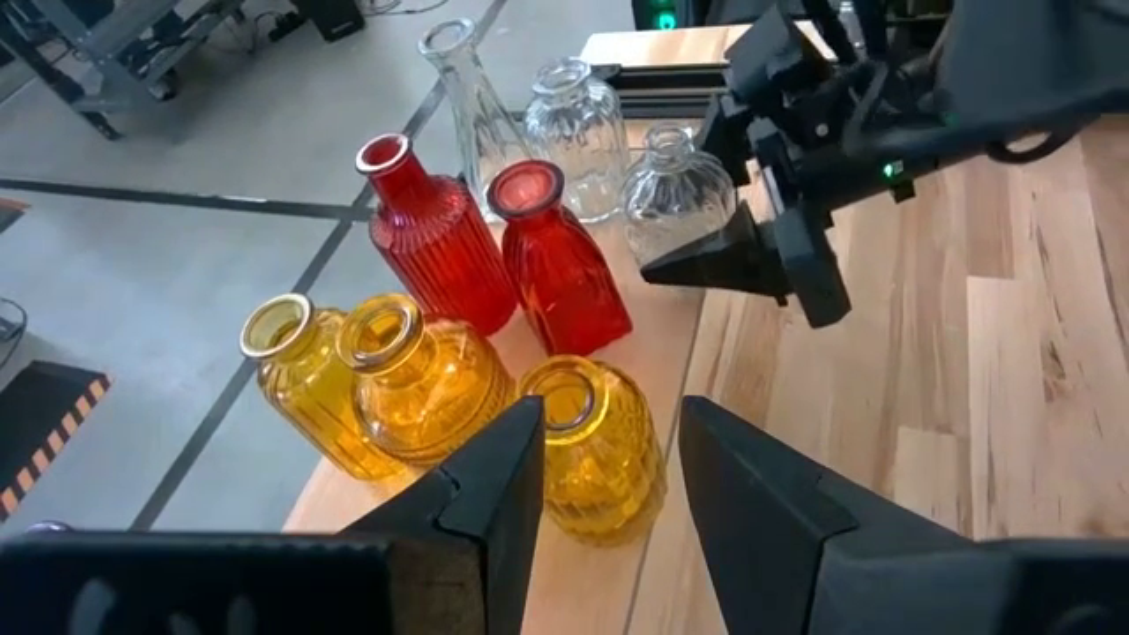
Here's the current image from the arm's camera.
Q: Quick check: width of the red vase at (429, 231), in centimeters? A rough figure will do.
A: 6 centimeters
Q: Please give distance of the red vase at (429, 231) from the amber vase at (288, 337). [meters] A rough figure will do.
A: 0.09 meters
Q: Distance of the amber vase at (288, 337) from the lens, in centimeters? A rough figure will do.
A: 25 centimeters
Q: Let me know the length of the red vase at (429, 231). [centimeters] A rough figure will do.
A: 13 centimeters
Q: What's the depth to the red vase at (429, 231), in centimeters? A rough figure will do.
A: 29 centimeters
